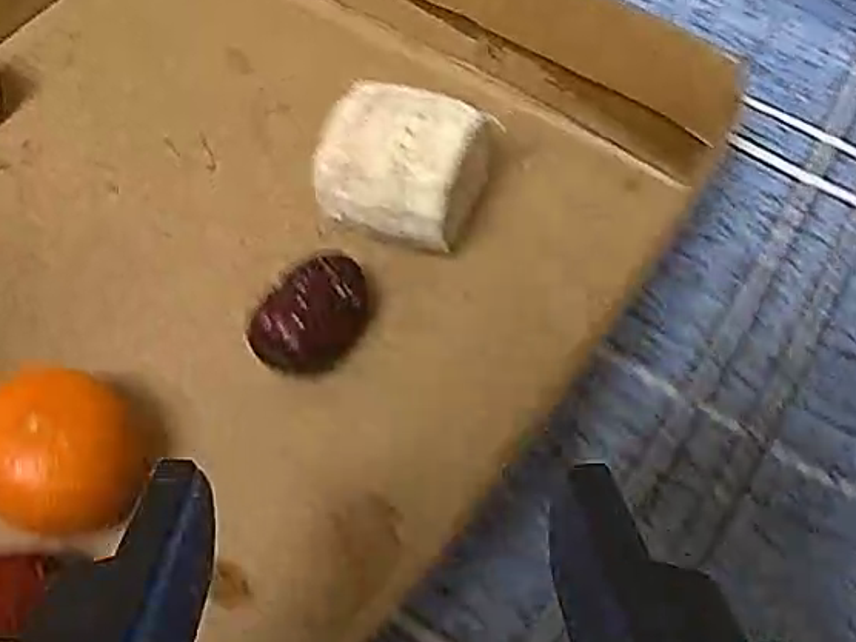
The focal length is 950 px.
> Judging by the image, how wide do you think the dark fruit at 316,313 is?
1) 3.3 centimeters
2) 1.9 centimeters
2) 1.9 centimeters
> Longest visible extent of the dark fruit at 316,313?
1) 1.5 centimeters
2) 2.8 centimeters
2) 2.8 centimeters
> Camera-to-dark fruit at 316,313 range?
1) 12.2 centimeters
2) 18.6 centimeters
2) 18.6 centimeters
